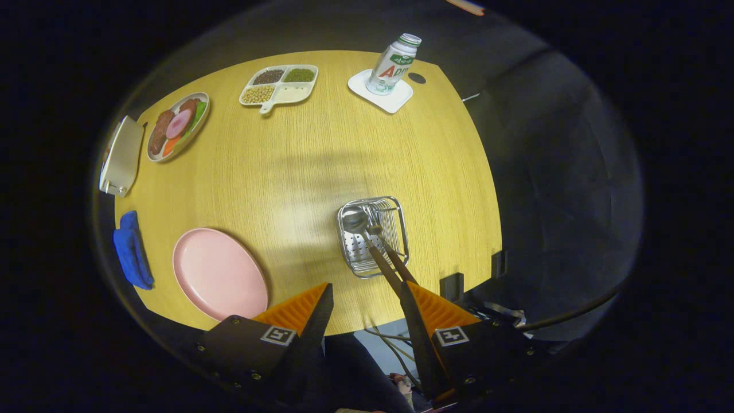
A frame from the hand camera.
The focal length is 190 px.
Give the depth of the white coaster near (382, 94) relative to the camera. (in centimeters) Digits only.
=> 34.0
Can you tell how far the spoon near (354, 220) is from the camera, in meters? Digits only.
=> 0.293
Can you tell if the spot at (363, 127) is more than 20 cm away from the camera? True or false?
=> true
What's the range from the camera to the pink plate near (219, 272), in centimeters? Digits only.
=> 22.6
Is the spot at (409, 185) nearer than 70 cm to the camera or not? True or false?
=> true
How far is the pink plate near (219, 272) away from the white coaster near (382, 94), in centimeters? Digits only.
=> 51.7
